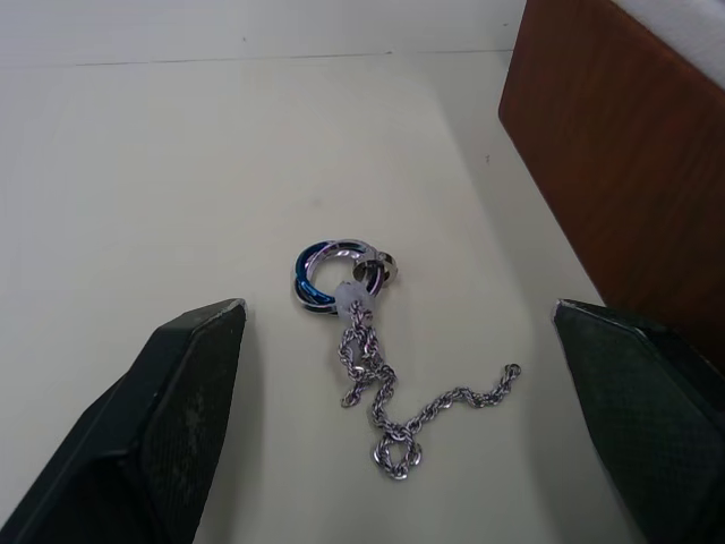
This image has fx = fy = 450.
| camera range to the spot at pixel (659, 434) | 7 cm. |
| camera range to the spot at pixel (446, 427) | 9 cm. |
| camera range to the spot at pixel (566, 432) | 9 cm. |
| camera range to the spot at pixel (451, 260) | 12 cm. |
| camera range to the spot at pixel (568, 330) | 10 cm. |
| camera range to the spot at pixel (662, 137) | 8 cm. |
